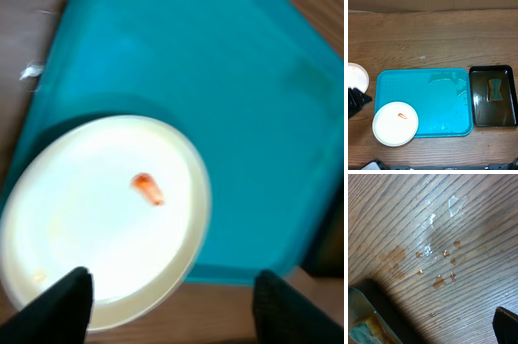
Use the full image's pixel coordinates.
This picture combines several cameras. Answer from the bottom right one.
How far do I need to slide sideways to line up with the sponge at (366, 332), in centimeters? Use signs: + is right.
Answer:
-8.6
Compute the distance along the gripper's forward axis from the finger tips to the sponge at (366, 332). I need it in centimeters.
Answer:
10.2
